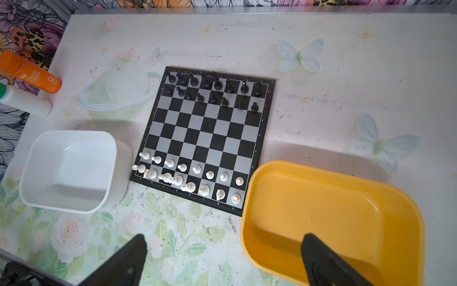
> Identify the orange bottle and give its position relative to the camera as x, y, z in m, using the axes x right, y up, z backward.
(-0.527, 0.192, -0.449)
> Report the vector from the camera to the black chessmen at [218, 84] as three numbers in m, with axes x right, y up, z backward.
(-0.014, 0.142, -0.372)
